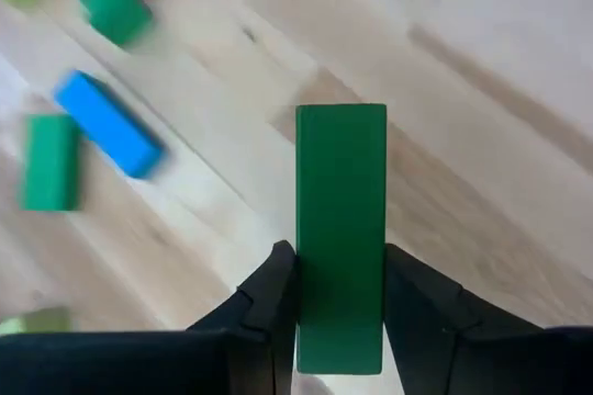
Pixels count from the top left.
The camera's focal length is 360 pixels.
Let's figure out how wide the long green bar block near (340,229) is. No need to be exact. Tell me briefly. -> About 24 millimeters across.
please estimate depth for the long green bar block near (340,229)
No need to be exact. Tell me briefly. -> Roughly 97 millimeters from the viewpoint.
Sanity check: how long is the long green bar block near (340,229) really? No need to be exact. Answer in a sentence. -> It comes to about 74 millimeters.
